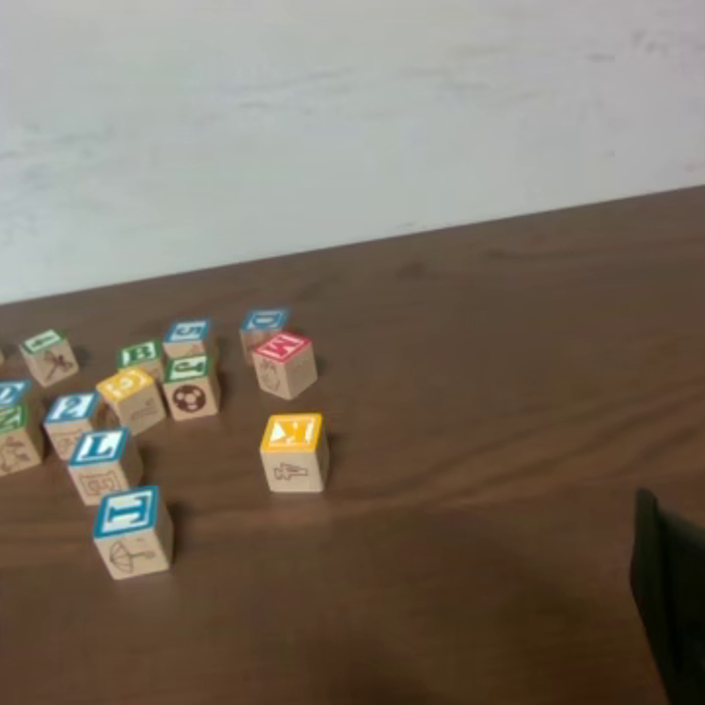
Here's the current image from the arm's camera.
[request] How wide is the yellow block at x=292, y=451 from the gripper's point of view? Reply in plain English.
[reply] The yellow block at x=292, y=451: about 1.4 in.
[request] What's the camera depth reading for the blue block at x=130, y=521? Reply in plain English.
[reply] Close to 11.9 in.
